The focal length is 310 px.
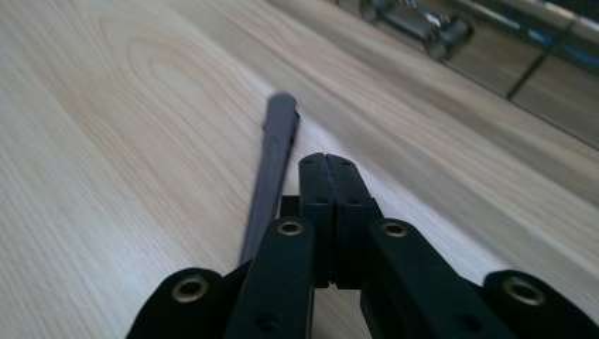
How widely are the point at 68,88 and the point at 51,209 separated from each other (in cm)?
6.5

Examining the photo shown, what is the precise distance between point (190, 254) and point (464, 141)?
0.379 ft

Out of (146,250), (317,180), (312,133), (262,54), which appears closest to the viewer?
(317,180)

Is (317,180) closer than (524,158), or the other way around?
(317,180)

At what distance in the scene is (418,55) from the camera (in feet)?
0.490

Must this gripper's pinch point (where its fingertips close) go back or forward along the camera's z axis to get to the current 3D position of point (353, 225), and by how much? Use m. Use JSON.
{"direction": "back", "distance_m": 0.036}

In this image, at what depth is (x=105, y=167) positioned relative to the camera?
12.7 centimetres

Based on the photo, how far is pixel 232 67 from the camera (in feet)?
0.496

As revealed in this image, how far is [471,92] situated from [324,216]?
104 mm

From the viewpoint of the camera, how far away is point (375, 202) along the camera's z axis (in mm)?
79

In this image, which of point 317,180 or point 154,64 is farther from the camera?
point 154,64

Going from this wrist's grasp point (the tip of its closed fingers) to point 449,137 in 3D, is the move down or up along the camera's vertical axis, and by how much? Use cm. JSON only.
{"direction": "up", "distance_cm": 2.0}

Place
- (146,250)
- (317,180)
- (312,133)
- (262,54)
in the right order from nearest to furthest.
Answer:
1. (317,180)
2. (146,250)
3. (312,133)
4. (262,54)

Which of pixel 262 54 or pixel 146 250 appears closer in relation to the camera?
pixel 146 250

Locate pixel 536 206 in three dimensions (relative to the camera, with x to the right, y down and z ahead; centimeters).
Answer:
(8.7, 1.4, 11.2)

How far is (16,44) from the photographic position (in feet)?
0.548

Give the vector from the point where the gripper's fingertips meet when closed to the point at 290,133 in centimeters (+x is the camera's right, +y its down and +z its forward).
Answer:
(-1.2, -2.2, 1.7)

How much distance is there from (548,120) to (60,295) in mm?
199

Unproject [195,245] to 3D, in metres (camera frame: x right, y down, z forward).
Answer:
(-0.037, 0.027, 0.110)

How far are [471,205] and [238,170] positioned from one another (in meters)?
0.090

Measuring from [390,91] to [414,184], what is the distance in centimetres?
4.7

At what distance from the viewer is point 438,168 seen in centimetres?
12.1

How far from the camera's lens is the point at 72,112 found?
0.142 metres

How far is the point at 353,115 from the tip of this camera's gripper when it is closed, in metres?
0.040

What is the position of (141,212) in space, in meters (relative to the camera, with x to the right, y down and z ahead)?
(-0.060, 0.017, 0.117)

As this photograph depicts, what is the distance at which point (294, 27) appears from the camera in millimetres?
163

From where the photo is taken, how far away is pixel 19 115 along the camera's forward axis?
14.3cm
